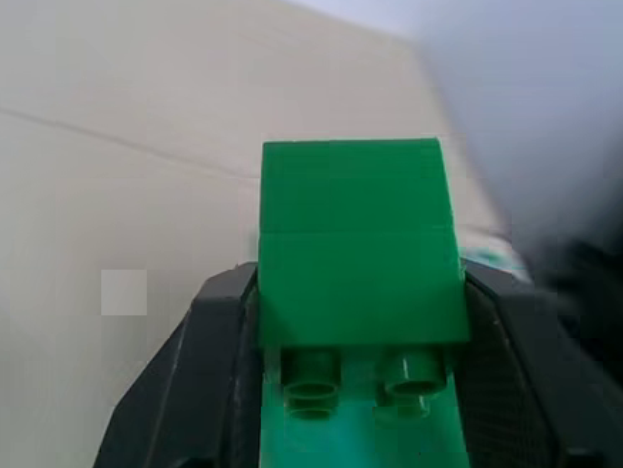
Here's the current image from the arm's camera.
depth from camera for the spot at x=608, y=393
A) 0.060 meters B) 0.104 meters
A
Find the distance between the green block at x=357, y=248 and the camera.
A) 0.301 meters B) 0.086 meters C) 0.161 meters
B
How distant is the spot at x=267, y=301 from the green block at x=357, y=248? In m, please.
0.016 meters.
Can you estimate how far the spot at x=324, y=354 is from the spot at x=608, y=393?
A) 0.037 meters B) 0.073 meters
A
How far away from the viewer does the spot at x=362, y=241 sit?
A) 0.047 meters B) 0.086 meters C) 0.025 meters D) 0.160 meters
B
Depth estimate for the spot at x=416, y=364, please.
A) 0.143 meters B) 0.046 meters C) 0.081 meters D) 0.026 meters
C
